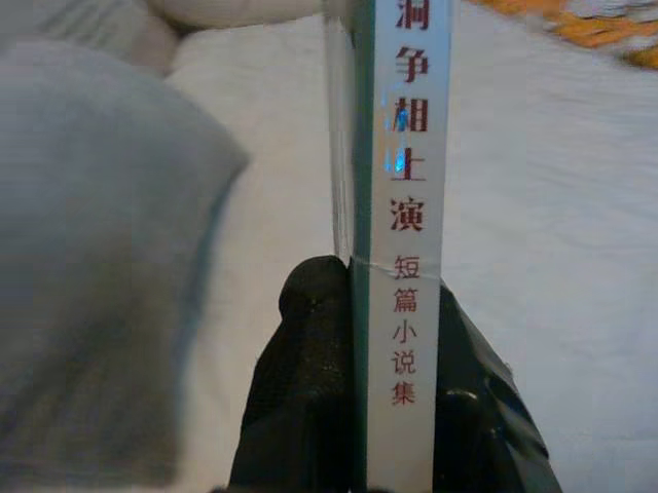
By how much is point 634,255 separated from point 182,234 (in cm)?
38.9

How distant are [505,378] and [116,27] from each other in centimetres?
88.6

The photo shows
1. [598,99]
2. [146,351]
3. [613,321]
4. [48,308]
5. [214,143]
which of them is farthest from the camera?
[598,99]

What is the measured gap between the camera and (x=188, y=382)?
299 millimetres

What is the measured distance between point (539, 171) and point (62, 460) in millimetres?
483

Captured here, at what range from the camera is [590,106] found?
0.553m

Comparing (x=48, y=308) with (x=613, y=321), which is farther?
(x=613, y=321)

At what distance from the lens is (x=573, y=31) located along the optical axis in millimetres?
731

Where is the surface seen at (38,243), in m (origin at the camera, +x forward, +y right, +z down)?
(0.229, -0.161, -0.002)

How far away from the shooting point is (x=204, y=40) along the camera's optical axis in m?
0.924

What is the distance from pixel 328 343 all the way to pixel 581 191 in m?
0.449

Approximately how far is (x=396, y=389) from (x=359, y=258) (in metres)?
0.020

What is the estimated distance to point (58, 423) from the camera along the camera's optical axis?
0.688 ft

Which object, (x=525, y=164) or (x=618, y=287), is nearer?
(x=618, y=287)

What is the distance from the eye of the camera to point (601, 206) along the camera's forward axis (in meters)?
0.408

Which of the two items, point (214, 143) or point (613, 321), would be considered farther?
point (214, 143)

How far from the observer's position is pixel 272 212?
445 mm

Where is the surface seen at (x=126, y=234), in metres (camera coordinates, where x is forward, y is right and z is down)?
(0.281, -0.138, -0.009)

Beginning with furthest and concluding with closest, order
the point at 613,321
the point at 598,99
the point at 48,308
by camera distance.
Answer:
1. the point at 598,99
2. the point at 613,321
3. the point at 48,308

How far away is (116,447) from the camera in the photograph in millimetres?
235

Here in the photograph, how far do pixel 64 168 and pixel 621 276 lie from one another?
1.399 ft

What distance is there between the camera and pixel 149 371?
27.1cm

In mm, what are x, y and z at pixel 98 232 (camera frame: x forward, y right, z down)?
(261, -146, -10)
